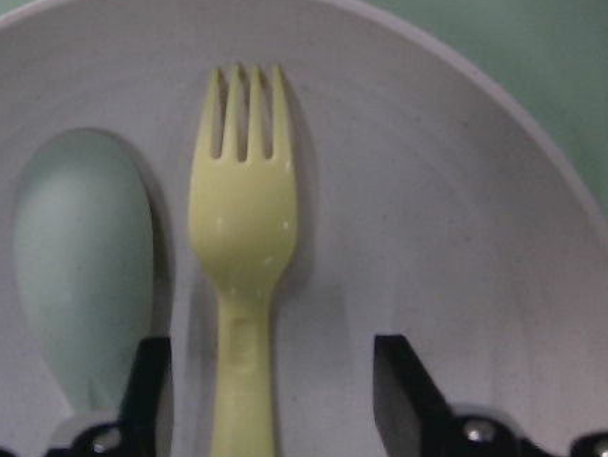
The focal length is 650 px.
how far is the hand from the spoon at pixel x=83, y=248 at the finger tips
Answer in cm. Reply in plain English. Distance from the fingertips to the spoon at pixel x=83, y=248: 5.6 cm.
